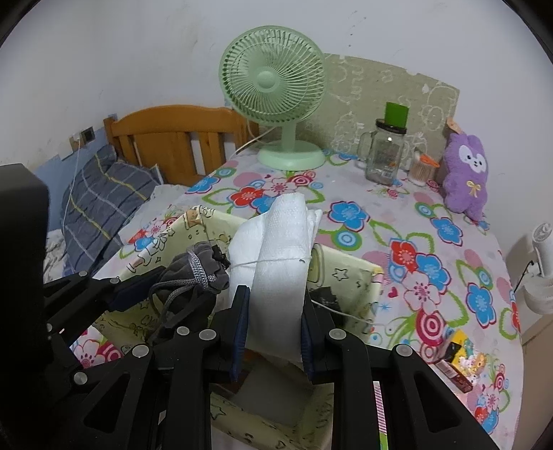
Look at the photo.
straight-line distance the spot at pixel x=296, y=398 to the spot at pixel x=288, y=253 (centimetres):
14.8
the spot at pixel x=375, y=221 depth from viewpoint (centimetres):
36.0
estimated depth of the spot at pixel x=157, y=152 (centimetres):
85.3
